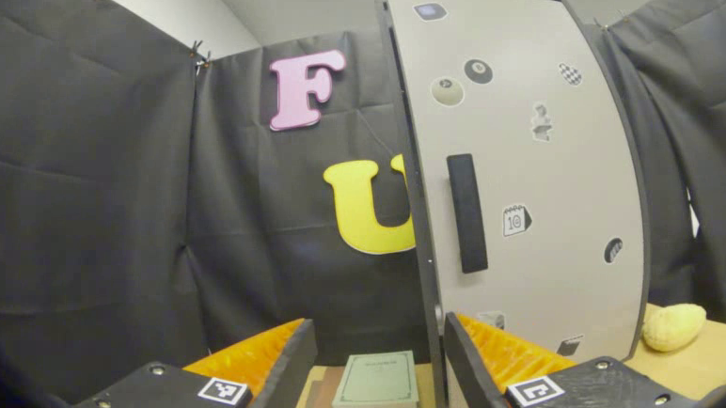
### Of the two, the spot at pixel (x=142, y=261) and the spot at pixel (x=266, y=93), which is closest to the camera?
The spot at pixel (x=142, y=261) is closer to the camera.

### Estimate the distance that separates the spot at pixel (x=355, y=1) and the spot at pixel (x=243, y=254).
Straight line: 2572 millimetres.

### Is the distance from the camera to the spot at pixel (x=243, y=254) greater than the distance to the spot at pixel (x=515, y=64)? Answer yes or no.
Yes.

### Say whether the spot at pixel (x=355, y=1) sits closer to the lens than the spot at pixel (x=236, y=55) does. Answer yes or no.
No.

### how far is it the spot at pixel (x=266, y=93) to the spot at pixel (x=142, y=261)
Close to 854 millimetres.

